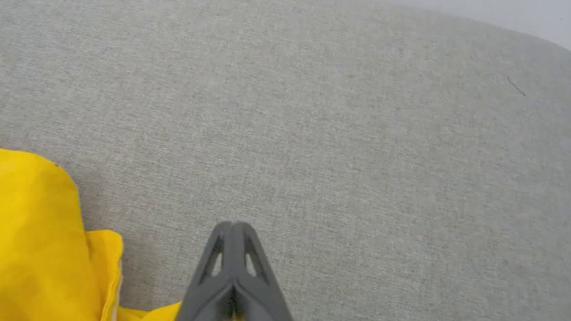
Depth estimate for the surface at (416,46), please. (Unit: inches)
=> 12.7 inches
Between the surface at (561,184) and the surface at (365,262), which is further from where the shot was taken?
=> The surface at (561,184)
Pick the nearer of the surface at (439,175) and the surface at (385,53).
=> The surface at (439,175)
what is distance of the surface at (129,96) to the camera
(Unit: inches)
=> 9.3 inches
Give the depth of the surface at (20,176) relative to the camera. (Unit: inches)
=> 6.2 inches
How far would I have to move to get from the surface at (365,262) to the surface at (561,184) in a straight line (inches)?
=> 6.7 inches
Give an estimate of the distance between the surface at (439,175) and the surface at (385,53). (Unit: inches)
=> 4.6 inches
